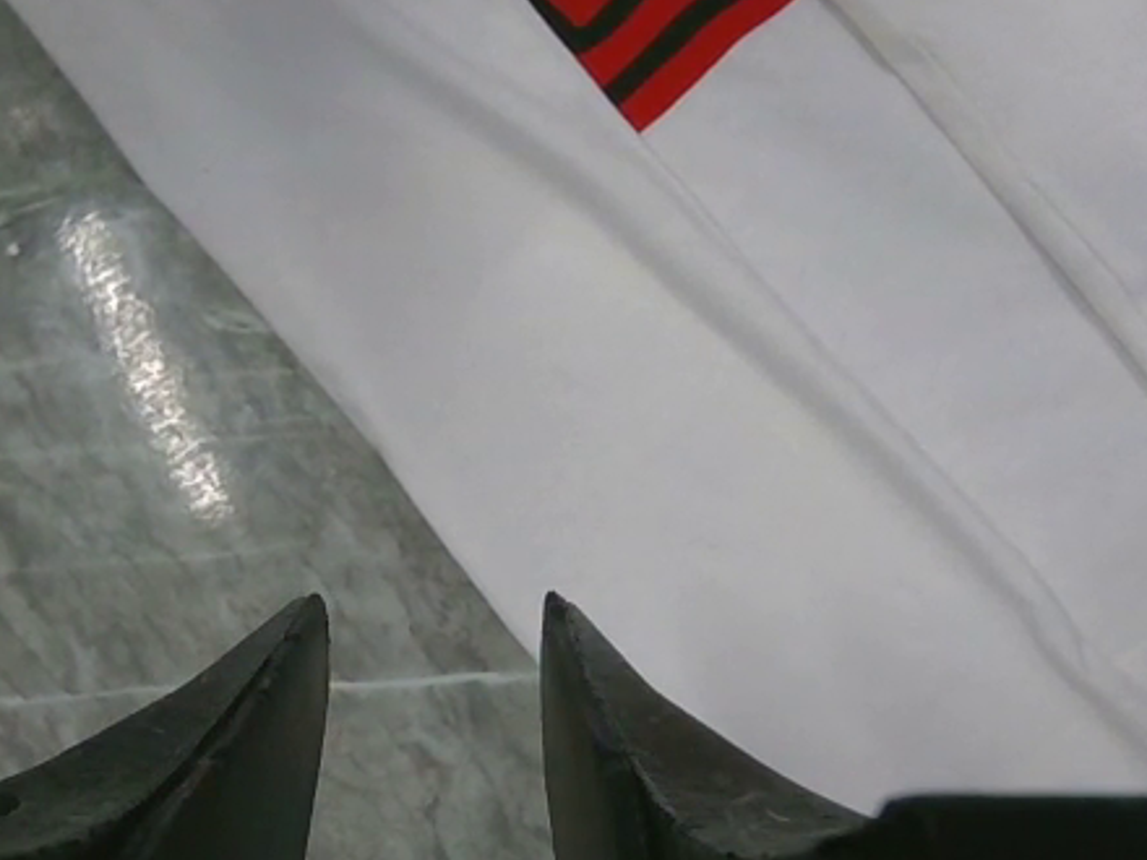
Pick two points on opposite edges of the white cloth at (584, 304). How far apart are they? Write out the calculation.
Real size ~ 17.8 cm
Endpoints: (395, 469), (871, 55)
Size in pixels = sqrt((871 - 395)**2 + (469 - 55)**2) = 631 px
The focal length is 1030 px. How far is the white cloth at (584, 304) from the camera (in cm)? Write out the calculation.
Distance = focal length * real size / size in pixels = 1030 * 17.8 / 631 = 29.1 cm
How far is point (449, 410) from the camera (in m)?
0.297
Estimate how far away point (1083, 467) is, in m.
0.276
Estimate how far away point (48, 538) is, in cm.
31.3
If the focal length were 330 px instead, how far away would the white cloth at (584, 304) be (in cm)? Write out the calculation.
Distance = focal length * real size / size in pixels = 330 * 17.8 / 631 = 9.3 cm
